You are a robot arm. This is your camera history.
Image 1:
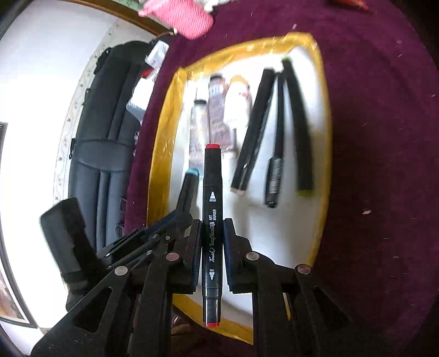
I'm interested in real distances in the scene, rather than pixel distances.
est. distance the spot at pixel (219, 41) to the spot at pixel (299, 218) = 30.3 cm
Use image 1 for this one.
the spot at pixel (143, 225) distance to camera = 29.4 cm
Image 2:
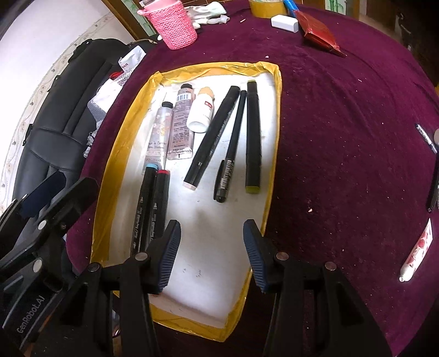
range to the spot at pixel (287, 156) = 16.7 cm
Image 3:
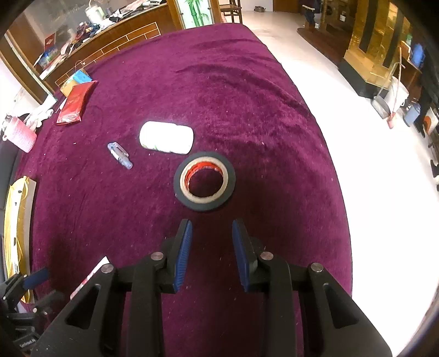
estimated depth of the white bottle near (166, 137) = 17.7 cm
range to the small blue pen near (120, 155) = 20.8 cm
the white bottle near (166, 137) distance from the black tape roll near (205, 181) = 6.4 cm
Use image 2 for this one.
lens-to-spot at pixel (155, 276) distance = 6.7 cm
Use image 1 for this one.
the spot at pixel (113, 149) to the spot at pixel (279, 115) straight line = 106.1 cm
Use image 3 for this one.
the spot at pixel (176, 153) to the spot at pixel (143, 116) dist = 10.2 cm
